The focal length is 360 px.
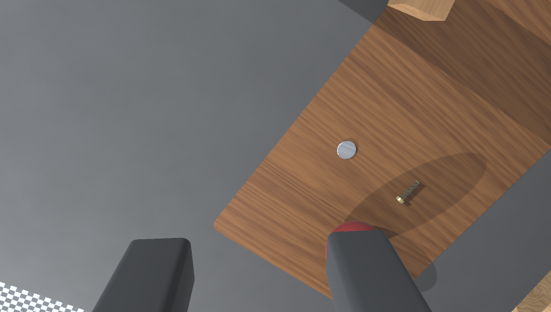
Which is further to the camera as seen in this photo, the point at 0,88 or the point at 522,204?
the point at 522,204

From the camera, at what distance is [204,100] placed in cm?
35.5

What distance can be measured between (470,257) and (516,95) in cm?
20.3

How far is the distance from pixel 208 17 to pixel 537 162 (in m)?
0.391

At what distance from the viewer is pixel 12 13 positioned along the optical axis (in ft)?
1.029

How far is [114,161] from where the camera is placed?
0.369 metres

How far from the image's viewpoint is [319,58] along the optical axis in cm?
35.0

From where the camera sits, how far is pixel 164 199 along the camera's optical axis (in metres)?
0.389

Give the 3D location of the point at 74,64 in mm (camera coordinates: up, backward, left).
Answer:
(84, -333, 185)

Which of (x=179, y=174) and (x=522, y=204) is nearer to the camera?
(x=179, y=174)

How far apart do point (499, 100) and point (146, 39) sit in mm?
360

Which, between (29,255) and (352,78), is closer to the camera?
(352,78)

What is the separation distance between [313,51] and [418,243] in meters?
0.263

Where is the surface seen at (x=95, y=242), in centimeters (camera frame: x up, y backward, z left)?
(-9.5, -40.0, 19.9)

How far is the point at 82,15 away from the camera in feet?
1.047

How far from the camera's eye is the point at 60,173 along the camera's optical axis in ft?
1.209

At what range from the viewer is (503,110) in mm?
385
